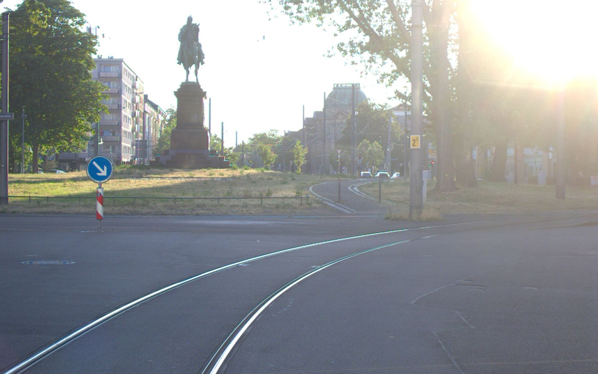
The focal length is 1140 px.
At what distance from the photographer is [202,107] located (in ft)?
258

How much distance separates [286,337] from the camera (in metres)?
10.4

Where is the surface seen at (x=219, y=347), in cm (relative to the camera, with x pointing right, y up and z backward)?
(-69, -138, -988)

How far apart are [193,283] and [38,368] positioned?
22.4 feet

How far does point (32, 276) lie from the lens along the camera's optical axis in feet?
51.4

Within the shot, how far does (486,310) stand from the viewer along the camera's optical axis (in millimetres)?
12749

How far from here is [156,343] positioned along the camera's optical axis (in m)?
10.1

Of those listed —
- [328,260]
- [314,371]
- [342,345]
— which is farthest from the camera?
[328,260]

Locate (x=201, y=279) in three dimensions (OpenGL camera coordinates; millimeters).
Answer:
(-1369, -1284, -16007)

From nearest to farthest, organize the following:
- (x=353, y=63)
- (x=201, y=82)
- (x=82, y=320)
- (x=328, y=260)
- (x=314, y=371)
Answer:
(x=314, y=371) < (x=82, y=320) < (x=328, y=260) < (x=353, y=63) < (x=201, y=82)

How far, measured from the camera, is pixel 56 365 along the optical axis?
8.98 meters

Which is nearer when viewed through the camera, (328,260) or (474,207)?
(328,260)

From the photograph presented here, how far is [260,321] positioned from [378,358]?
101 inches

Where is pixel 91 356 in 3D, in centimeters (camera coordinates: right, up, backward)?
(-169, -137, -932)

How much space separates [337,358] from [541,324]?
3236 mm

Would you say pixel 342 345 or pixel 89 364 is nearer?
pixel 89 364

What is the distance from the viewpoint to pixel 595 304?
13.7 m

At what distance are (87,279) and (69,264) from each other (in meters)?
2.01

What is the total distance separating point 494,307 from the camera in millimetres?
13111

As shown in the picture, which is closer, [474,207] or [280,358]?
[280,358]

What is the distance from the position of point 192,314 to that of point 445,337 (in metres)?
2.88

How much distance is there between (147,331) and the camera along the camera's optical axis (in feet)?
35.5

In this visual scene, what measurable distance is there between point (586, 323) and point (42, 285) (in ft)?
22.0
